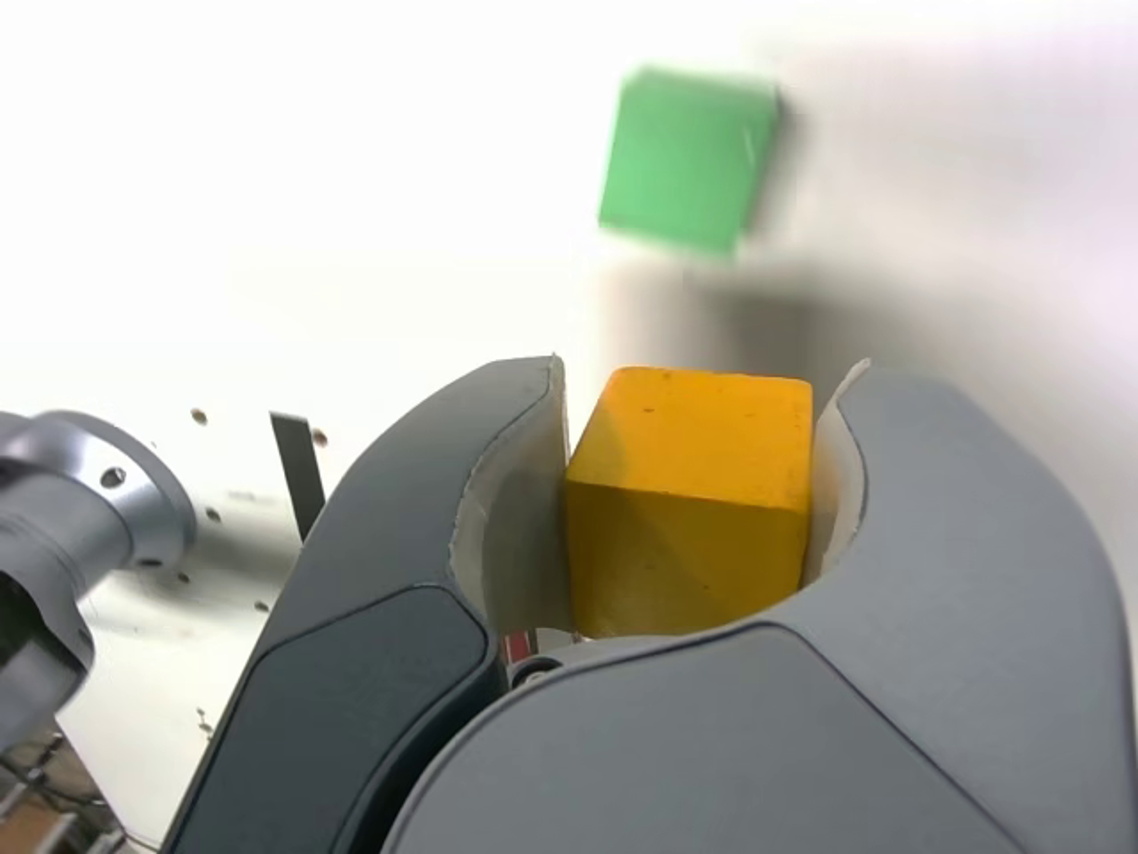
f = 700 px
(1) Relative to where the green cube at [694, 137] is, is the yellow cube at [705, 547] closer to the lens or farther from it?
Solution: Closer.
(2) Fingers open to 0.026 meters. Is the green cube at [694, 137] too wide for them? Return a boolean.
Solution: True
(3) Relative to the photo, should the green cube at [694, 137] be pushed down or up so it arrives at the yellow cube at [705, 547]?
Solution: Down.
